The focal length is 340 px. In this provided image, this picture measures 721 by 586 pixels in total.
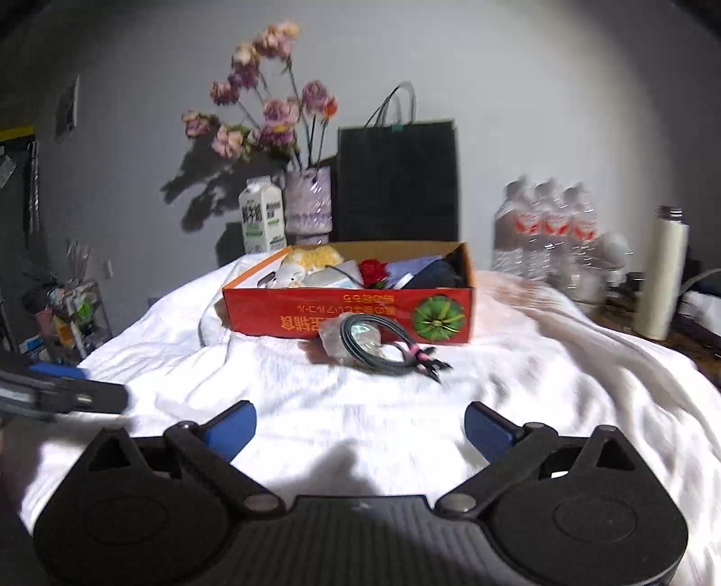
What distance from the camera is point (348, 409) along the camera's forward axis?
0.882 feet

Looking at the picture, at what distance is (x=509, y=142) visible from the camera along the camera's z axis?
583mm

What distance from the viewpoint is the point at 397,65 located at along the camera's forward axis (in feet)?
1.928

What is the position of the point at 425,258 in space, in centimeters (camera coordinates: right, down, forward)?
(10.5, -10.9, 54.5)

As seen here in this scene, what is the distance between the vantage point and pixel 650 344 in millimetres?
243

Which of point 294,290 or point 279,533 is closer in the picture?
point 279,533

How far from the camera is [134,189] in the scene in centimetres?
104.4

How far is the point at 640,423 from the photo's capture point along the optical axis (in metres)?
0.198

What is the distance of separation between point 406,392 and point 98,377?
403 mm

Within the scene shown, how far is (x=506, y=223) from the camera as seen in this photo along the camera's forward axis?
25.86 inches

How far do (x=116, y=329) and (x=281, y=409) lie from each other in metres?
1.734

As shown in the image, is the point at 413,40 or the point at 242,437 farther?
the point at 413,40

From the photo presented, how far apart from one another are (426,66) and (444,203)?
0.344 m

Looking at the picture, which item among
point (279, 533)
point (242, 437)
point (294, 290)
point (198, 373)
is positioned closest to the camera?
point (279, 533)

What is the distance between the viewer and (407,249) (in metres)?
0.564

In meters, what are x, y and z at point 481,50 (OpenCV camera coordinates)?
(0.258, -0.593, 0.508)

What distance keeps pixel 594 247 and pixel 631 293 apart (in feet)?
0.436

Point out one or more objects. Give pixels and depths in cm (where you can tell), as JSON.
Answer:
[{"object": "rumpled white blanket", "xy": [316, 406], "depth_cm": 28.3}, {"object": "red flower", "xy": [373, 272], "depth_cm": 52.8}, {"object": "milk carton", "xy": [262, 221], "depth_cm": 68.6}, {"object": "coiled dark cable", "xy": [383, 350]}, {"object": "red cardboard box", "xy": [347, 306], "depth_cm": 38.8}, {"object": "white flask", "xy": [665, 280]}]
